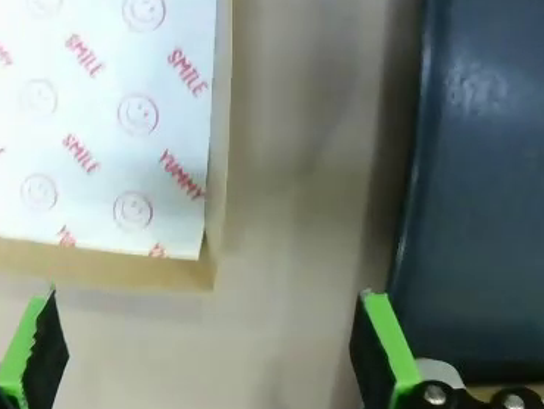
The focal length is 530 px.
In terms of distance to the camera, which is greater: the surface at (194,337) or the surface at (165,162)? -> It's the surface at (194,337).
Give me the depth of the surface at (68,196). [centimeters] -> Its depth is about 23cm.
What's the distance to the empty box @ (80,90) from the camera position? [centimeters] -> Looks like 21cm.
